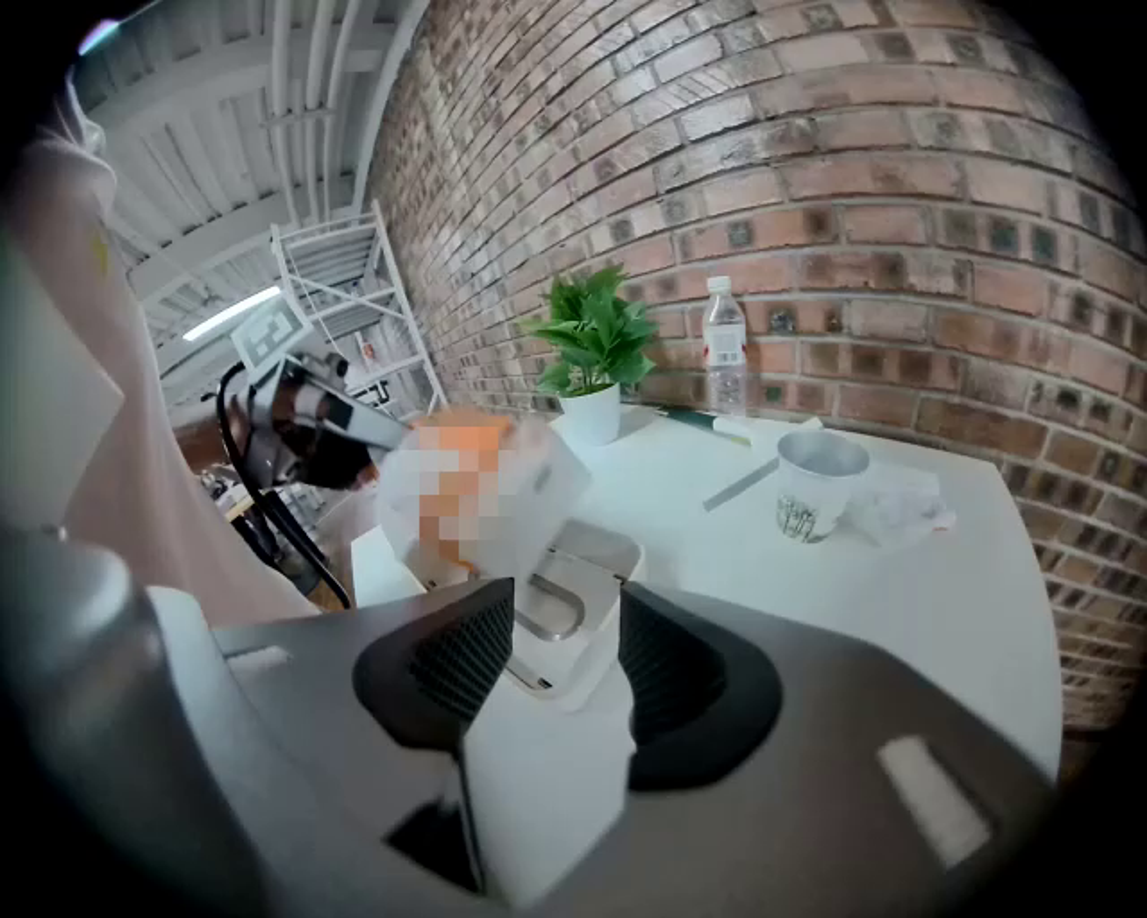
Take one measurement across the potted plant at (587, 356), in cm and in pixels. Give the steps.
Actual span ≈ 19.0 cm
Edge pixels: (538, 388), (645, 319)
Apparent span = √((645 - 538)² + (388 - 319)²) = 127 px
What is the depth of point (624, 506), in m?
0.31
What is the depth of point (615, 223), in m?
0.39
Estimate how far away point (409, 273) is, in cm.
117.3
